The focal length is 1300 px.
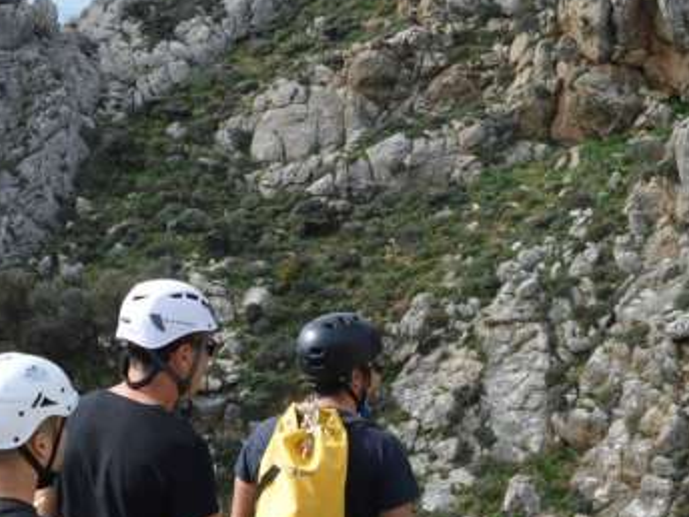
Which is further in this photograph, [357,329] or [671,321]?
[671,321]

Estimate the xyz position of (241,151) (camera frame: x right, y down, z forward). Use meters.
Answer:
(-2.74, -2.91, 37.65)

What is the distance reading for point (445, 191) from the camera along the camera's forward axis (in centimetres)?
3312

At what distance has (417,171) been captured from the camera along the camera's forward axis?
3411 cm

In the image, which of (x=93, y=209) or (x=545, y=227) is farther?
(x=93, y=209)

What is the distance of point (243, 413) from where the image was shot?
27.9 metres

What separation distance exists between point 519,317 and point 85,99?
699 inches

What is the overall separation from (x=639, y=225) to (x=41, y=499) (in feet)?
77.0

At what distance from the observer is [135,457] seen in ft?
14.2

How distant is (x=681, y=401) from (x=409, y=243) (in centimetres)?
1022

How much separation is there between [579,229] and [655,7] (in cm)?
743

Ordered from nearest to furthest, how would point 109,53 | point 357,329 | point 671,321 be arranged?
point 357,329
point 671,321
point 109,53

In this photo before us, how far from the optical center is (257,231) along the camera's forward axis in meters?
33.9

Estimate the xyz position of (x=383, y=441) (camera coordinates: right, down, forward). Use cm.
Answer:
(15, 70, 499)

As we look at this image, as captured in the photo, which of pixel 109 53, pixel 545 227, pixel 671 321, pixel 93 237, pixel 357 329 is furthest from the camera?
pixel 109 53

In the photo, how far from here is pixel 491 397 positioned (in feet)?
83.7

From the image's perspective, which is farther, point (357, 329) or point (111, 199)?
point (111, 199)

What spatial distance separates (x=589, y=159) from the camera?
31.4 metres

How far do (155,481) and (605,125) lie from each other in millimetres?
29663

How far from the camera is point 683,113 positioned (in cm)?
3143

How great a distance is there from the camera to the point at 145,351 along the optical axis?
4.44 meters

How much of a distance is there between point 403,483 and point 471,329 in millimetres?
22469

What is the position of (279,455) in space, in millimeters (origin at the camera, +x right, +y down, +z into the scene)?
(-240, 754, 4995)
